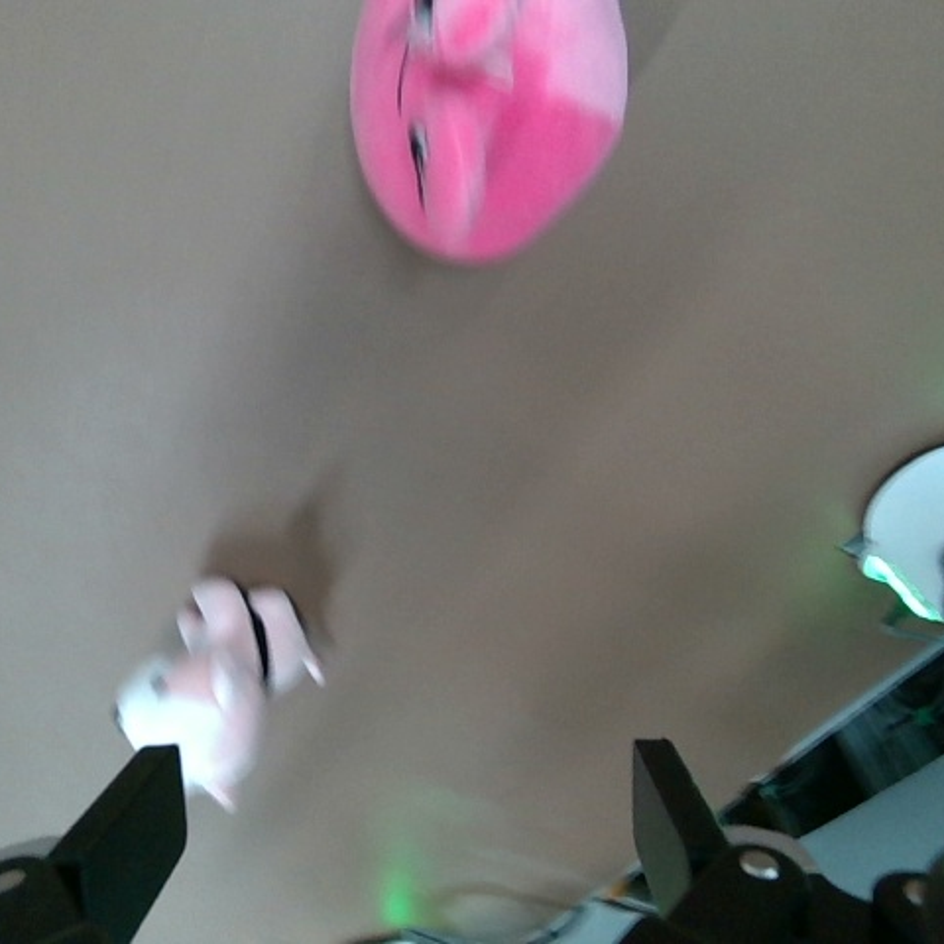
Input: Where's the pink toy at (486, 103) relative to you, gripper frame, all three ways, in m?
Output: right by 0.03 metres; up by 0.21 metres; forward by 0.21 metres
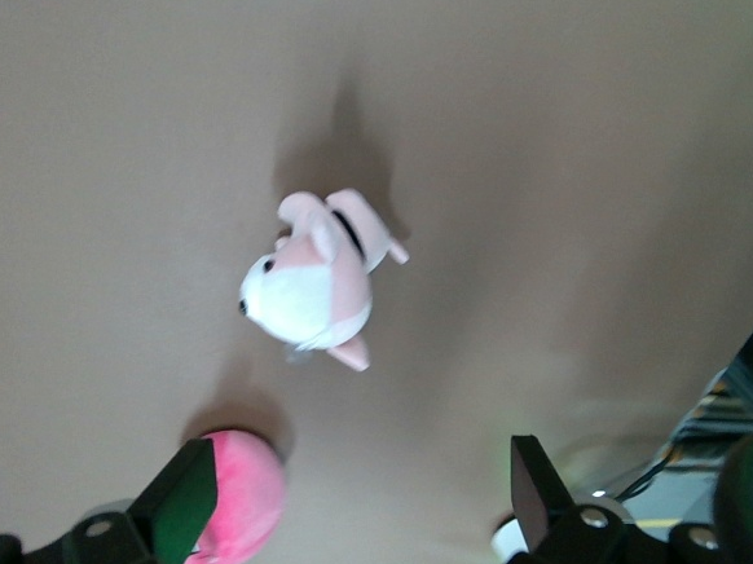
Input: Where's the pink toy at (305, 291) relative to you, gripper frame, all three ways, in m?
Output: left by 0.06 metres; up by 0.00 metres; forward by 0.26 metres
